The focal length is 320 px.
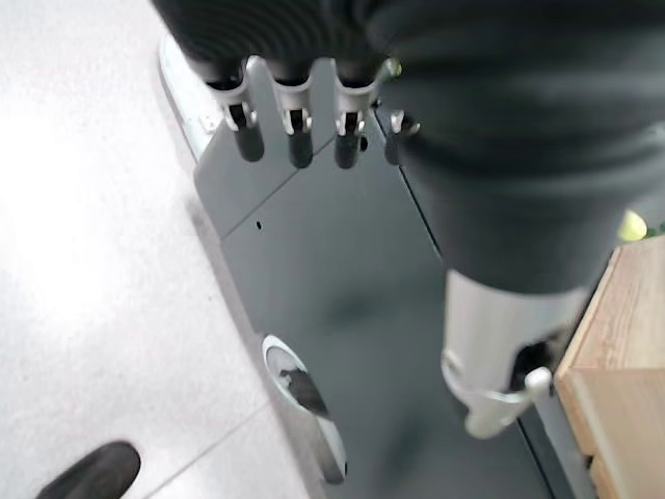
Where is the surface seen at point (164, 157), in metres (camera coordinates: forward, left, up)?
(0.549, 0.293, 0.187)

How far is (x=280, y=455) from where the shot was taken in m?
0.526

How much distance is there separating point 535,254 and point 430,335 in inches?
8.26

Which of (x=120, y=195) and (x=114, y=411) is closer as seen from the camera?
(x=114, y=411)

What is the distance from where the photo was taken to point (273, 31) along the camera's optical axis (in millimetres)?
66

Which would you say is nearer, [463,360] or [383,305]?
[463,360]

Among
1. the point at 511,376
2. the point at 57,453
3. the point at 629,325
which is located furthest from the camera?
the point at 57,453

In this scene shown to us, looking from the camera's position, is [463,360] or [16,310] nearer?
[463,360]

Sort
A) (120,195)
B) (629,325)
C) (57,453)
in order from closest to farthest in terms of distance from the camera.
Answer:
1. (629,325)
2. (57,453)
3. (120,195)

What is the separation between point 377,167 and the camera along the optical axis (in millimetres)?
246

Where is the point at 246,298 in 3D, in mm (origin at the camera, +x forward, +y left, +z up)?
(481, 136, -46)

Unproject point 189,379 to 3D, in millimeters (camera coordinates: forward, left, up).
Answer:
(486, 222, -168)

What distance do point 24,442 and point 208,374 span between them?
8.51 inches

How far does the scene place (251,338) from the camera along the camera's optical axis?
0.547 metres

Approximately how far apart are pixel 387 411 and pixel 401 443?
0.115ft

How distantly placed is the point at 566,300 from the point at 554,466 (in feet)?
0.734

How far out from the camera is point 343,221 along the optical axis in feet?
0.948

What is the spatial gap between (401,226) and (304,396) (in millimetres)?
318

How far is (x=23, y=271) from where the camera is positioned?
1.385ft

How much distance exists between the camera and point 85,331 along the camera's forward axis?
0.439 meters

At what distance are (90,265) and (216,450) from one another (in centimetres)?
32.5

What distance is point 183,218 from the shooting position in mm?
538

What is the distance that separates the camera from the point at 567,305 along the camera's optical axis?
6.8 centimetres
